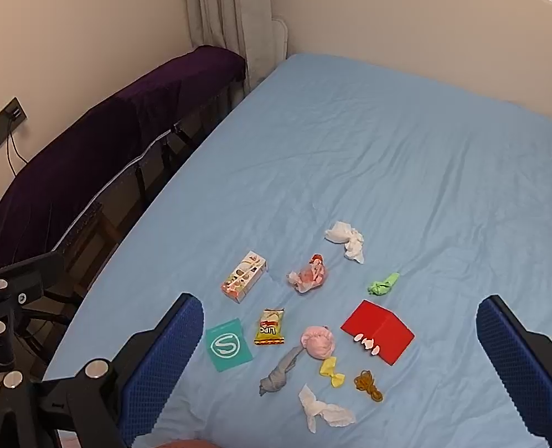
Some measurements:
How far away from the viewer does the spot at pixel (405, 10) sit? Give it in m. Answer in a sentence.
I'd say 1.04 metres.
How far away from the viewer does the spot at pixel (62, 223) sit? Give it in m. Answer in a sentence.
I'd say 0.90 metres.
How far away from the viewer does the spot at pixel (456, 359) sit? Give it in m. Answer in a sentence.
I'd say 0.62 metres.
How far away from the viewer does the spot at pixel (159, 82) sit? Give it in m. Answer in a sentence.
I'd say 1.15 metres.
